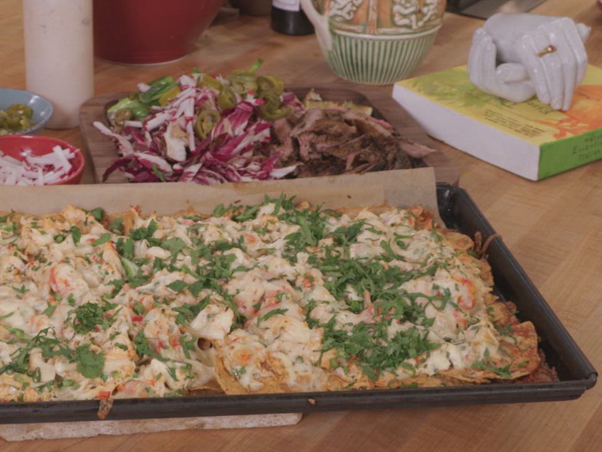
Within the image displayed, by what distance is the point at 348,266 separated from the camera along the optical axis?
1.07 m

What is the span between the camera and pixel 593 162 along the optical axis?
154 cm

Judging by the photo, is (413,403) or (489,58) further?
(489,58)

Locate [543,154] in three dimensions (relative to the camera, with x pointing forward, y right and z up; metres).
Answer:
(1.45, 0.34, 0.10)

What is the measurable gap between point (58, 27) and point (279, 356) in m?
0.75

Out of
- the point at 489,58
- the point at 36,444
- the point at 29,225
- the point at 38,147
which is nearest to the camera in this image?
the point at 36,444

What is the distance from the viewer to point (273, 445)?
35.9 inches

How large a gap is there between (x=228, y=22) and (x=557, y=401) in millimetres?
1284

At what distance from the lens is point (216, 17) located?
201cm

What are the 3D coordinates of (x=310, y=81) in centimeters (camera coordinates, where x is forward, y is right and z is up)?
(175, 2, 25)

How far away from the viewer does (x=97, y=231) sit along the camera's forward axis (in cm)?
108

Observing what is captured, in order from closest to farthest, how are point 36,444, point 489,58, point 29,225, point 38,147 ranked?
point 36,444, point 29,225, point 38,147, point 489,58

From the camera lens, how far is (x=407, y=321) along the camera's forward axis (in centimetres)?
100

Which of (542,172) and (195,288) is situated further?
(542,172)

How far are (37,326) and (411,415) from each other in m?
0.37

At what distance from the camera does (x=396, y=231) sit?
45.1 inches

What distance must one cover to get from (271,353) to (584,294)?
0.45 metres

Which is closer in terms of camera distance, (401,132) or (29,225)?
(29,225)

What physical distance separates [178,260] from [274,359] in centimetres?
19

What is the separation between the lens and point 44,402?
843 mm

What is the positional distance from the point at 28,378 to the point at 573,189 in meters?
0.87

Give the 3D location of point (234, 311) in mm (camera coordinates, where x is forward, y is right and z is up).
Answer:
(987, -66, -84)

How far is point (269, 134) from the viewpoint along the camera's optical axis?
141 centimetres
